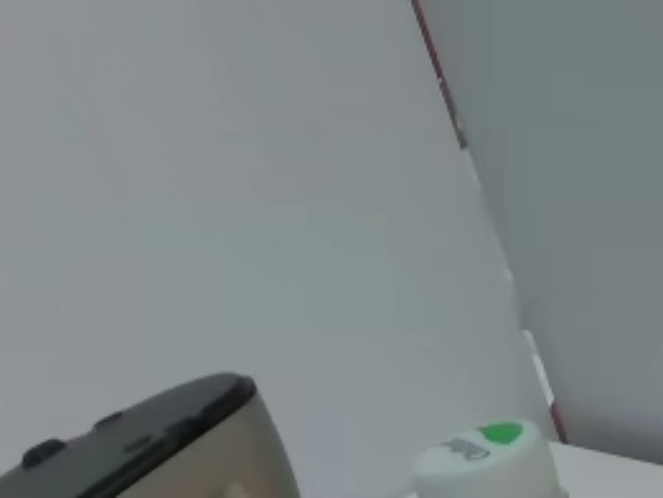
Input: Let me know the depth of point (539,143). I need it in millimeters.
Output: Around 849mm.
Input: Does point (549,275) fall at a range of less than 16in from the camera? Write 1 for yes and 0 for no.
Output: 0
